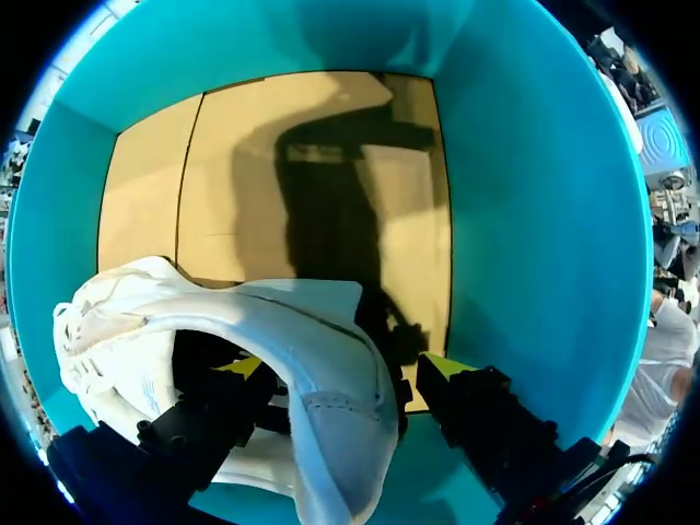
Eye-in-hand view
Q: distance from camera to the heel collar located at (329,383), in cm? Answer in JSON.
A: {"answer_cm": 5.7}
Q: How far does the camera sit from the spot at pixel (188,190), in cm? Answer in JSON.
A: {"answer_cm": 14.4}
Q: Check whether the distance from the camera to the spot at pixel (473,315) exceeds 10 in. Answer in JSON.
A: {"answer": false}
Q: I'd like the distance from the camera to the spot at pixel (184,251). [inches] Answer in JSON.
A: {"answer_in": 5.7}
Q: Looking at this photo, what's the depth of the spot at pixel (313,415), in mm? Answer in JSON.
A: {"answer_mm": 47}
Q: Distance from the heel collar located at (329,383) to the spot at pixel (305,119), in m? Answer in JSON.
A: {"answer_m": 0.170}
